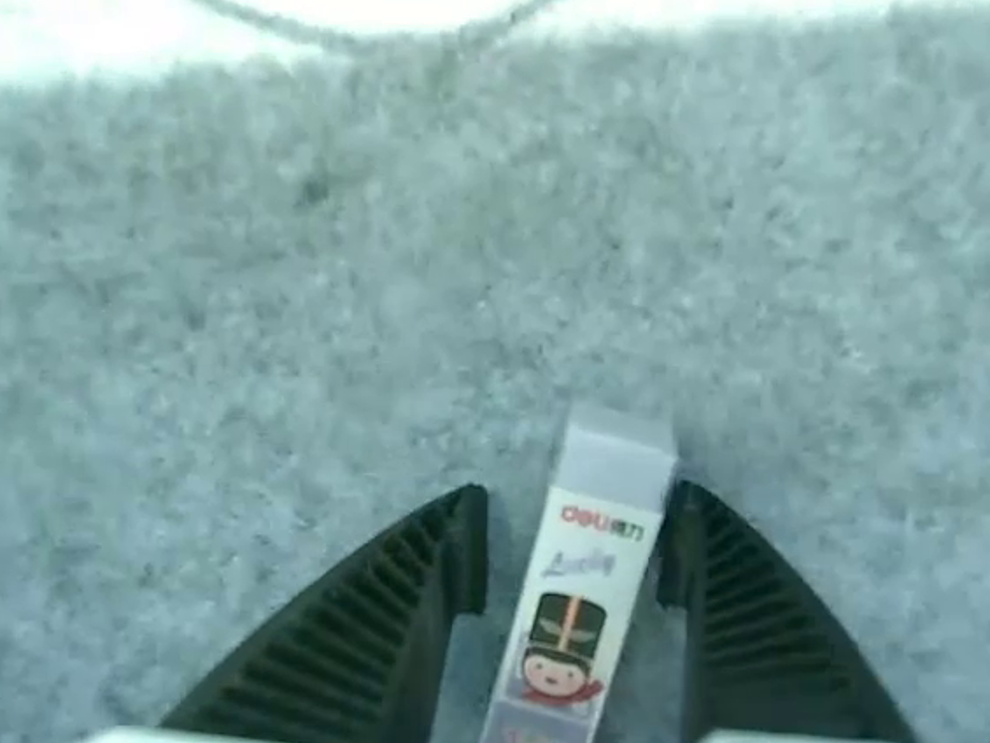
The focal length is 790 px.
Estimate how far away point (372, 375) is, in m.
0.125
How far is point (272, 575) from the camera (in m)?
0.132
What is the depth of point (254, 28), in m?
0.116
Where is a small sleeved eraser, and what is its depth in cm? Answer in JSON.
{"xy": [593, 580], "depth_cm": 11.0}
